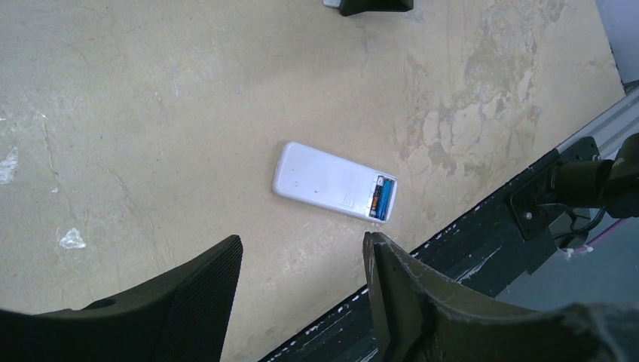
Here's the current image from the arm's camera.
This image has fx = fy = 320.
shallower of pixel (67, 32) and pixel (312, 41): pixel (67, 32)
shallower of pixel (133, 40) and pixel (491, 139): pixel (133, 40)
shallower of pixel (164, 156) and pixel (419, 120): pixel (164, 156)
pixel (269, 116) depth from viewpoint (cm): 32.0
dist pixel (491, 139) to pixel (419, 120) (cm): 11.7
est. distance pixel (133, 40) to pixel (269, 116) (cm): 13.3
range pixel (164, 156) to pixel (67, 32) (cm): 12.3
